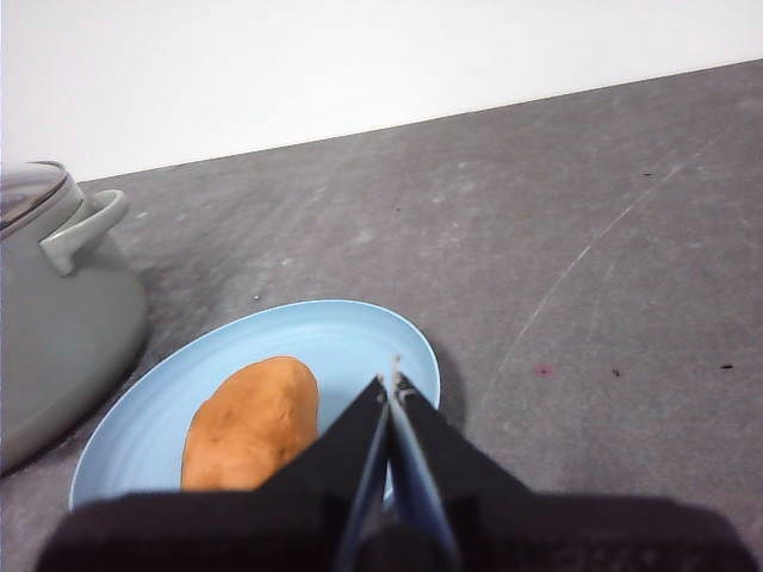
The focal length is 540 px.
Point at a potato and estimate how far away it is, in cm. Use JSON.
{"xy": [258, 422], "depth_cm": 23.9}
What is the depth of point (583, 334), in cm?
31.7
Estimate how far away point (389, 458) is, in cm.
11.9
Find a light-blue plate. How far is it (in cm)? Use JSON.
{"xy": [348, 340], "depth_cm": 35.3}
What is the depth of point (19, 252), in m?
0.306
